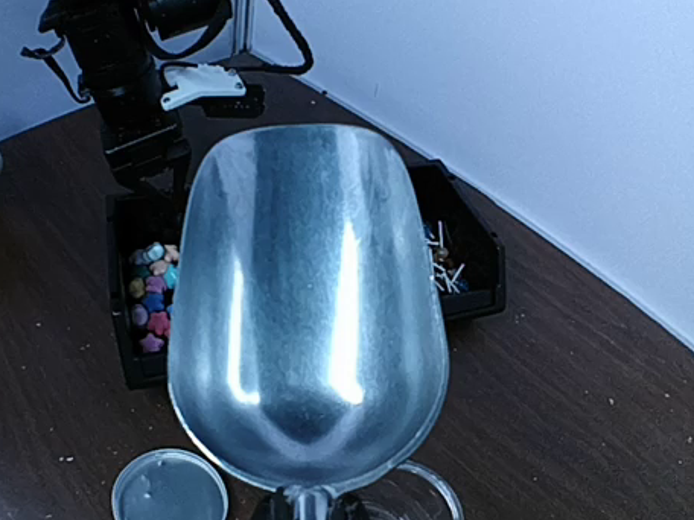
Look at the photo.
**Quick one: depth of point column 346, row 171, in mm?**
140 millimeters

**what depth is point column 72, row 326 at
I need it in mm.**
433 millimeters

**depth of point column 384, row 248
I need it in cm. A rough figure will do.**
13 centimeters

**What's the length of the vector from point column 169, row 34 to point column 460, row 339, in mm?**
384 millimeters

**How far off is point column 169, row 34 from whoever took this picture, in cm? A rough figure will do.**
33 centimeters

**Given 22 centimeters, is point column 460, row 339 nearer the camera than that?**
no

